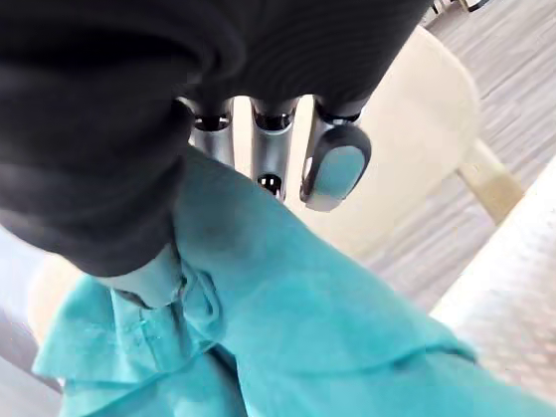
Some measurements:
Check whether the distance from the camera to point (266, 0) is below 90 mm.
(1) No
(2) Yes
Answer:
(2) Yes
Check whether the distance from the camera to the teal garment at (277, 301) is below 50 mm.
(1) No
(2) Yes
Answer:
(1) No
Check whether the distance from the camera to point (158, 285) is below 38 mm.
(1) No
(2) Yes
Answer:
(1) No
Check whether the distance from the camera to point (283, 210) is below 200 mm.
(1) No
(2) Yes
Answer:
(2) Yes
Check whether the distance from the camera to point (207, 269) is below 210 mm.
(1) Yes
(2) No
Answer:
(1) Yes
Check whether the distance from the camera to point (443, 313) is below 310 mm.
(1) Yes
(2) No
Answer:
(1) Yes
